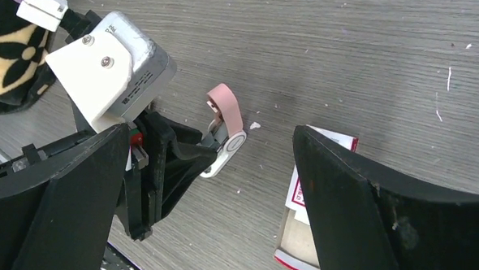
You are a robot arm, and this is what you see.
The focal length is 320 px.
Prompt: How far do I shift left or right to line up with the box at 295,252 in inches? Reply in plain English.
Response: The TCP must translate sideways to align with the box at 295,252, by 2.7 in right.

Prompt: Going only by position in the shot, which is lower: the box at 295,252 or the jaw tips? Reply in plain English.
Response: The box at 295,252 is lower in the shot.

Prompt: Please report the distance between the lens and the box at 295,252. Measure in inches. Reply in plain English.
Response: The distance from the camera to the box at 295,252 comes out to 10.1 in.

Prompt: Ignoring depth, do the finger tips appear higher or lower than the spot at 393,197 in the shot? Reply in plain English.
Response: The finger tips are higher in the shot.

